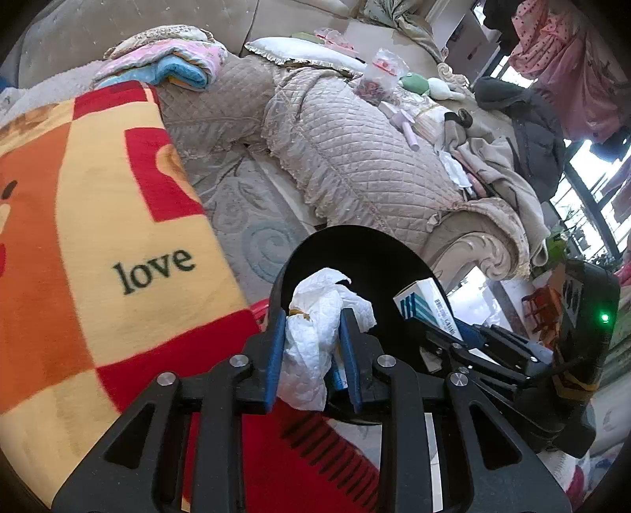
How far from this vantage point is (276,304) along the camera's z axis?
0.552ft

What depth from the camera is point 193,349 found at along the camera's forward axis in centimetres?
12.0

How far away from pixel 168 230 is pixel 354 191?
626 millimetres

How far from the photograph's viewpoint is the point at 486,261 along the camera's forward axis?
46.9 cm

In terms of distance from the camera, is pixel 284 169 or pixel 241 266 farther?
pixel 284 169

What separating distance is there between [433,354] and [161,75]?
960 mm

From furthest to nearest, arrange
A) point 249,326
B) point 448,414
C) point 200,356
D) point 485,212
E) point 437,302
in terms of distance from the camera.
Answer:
point 485,212 > point 437,302 > point 249,326 > point 200,356 > point 448,414

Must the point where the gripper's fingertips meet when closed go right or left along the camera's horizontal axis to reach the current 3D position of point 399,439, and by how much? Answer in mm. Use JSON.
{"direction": "right", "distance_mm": 22}

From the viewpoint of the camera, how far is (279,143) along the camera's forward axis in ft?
3.05

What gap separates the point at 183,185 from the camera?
0.612ft

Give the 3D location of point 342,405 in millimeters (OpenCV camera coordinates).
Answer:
(21, 103, 147)

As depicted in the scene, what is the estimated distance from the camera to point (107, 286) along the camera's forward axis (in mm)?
112

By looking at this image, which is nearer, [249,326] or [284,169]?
[249,326]

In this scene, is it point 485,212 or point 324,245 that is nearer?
point 324,245

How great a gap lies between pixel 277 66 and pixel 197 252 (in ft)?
3.91

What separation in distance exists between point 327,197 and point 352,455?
2.515 feet

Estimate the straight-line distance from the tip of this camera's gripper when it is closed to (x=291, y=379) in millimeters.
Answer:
37

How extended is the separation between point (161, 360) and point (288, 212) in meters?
0.84

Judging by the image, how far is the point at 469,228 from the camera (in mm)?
503

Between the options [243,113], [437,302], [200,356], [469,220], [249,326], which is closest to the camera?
[200,356]

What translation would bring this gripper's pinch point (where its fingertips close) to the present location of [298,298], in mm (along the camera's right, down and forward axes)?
(-7, -14, -5)

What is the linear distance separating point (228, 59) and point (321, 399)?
1.14 m

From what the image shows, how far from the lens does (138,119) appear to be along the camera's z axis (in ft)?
0.69

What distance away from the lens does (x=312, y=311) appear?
0.12 metres

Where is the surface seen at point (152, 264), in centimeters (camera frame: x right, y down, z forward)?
(-10.5, 0.4, 13.6)

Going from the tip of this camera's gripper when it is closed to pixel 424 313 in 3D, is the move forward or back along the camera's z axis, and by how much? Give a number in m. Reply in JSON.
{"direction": "forward", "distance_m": 0.037}

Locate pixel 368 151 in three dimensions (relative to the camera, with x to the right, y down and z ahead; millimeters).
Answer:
(164, -313, 654)
